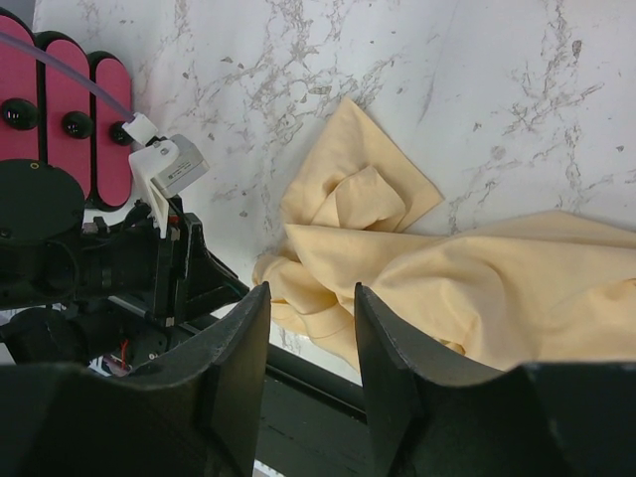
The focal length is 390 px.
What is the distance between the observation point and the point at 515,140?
0.361 metres

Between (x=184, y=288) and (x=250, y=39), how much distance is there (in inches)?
11.79

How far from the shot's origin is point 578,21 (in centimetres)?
33.6

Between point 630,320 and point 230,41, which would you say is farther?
point 230,41

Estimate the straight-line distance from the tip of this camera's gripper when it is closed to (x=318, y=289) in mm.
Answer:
249

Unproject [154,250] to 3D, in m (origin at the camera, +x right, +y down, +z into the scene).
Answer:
(-0.131, 0.009, 0.313)

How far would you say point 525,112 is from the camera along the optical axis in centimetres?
35.6

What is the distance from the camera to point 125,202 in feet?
1.689

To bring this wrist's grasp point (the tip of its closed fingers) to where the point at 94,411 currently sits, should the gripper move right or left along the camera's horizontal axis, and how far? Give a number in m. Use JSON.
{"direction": "left", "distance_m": 0.020}

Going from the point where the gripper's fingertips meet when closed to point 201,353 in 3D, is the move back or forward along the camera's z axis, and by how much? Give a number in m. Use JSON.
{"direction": "back", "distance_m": 0.064}

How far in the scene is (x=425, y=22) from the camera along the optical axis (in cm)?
37.9

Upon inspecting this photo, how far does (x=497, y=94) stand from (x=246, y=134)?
270mm

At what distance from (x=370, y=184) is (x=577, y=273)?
194 millimetres

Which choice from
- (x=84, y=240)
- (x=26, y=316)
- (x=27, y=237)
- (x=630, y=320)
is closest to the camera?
(x=27, y=237)

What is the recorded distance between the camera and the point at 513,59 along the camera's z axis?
35.5 cm

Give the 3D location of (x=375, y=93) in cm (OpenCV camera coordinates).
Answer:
(6.1, -15.1, 40.2)

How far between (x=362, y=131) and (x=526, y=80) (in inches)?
6.21

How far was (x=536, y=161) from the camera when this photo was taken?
0.356 meters

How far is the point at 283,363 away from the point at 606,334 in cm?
33.2

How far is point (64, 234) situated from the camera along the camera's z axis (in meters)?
0.227

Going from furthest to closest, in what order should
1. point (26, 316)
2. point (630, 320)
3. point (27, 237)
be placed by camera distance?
point (26, 316), point (630, 320), point (27, 237)

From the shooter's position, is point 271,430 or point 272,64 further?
point 271,430

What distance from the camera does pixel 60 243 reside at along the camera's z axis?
0.757ft

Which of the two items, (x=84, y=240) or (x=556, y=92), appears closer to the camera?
(x=84, y=240)

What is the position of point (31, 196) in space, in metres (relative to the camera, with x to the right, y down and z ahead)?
(-0.166, -0.025, 0.223)

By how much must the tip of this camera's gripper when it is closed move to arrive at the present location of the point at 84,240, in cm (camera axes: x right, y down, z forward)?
(-16.6, -2.0, 13.1)

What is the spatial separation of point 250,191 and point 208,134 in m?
0.091
